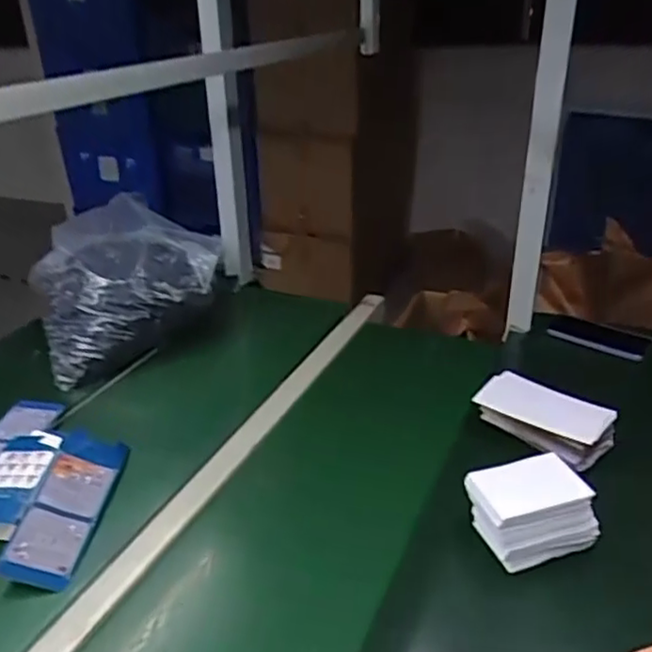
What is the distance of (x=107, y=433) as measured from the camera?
3.433ft

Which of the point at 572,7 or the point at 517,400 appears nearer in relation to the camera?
the point at 517,400

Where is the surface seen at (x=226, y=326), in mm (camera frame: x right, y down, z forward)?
(-180, 2, 1157)

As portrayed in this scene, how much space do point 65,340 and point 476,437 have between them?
629mm

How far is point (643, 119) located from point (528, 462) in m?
1.936

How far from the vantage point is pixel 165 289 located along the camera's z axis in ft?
3.365

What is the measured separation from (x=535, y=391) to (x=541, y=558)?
24.5cm

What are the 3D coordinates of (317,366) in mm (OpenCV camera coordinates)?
(-14, 66, 1044)

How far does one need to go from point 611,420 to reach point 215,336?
635 millimetres

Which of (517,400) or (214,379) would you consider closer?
(517,400)

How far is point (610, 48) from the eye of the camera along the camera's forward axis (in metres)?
1.950

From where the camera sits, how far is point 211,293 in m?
1.065

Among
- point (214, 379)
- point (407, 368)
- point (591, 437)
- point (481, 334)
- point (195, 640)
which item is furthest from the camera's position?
point (481, 334)

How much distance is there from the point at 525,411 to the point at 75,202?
223.2 cm

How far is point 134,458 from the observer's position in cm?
94.2

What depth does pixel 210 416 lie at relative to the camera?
113.0 cm

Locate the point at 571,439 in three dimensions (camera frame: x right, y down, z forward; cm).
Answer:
(29.9, 13.9, 78.6)

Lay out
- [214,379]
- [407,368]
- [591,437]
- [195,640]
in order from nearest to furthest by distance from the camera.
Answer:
[195,640]
[591,437]
[407,368]
[214,379]

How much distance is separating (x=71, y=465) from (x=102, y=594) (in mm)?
183

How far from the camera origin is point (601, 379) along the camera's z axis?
39.52 inches

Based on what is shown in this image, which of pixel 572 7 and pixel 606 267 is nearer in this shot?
pixel 572 7

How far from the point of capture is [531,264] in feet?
4.244

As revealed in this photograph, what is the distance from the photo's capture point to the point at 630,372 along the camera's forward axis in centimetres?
100.9
